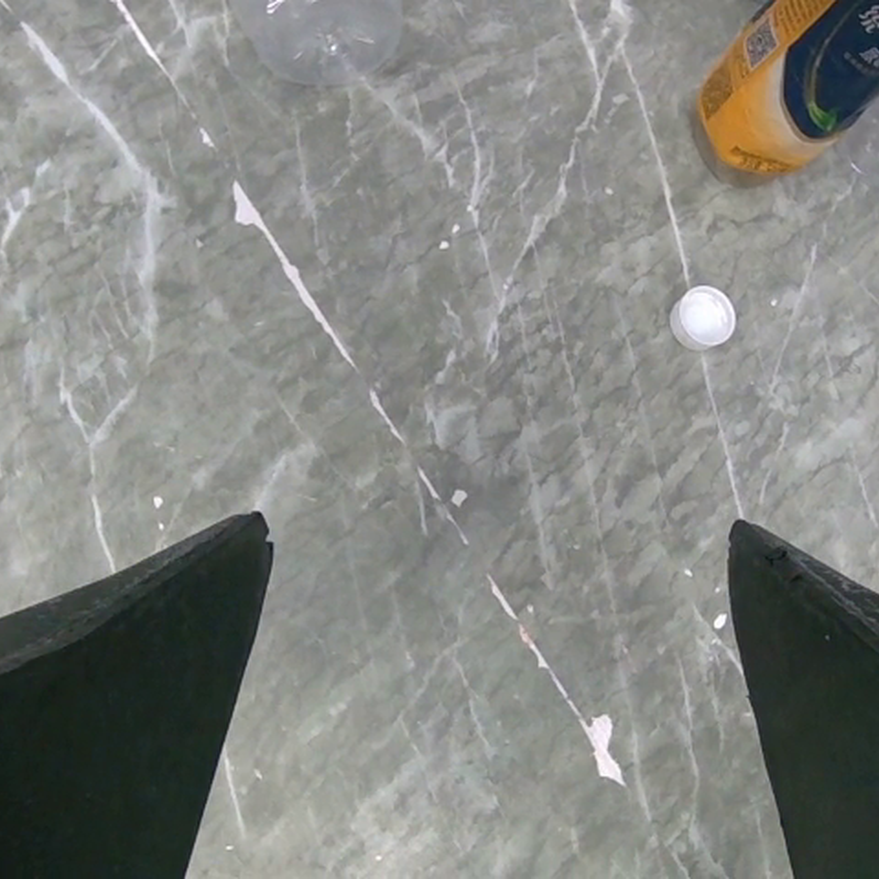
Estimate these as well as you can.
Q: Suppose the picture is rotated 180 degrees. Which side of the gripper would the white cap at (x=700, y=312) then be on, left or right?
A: Left.
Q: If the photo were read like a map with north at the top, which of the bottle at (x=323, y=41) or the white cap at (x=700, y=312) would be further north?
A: The bottle.
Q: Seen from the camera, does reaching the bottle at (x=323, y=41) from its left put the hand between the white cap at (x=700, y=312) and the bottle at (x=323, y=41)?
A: No.
